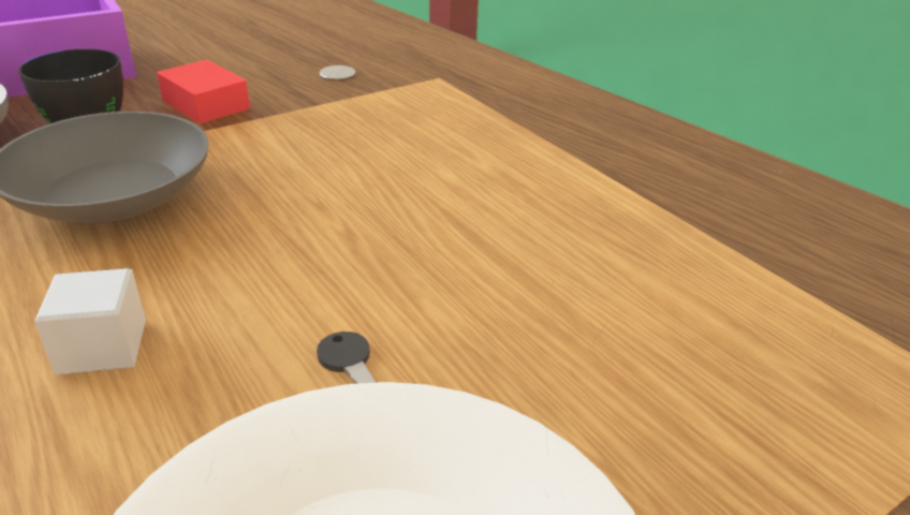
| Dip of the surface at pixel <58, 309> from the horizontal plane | 1 deg |
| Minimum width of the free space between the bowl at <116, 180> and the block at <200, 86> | 4.2 cm |
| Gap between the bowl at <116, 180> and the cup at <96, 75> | 2.1 cm |
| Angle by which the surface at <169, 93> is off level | 90 deg |
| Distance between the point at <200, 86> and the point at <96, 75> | 5.6 cm |
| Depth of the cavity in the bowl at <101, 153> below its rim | 1.8 cm |
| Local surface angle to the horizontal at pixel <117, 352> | 90 deg |
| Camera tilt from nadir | 55 deg |
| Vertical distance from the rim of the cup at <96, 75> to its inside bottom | 3.3 cm |
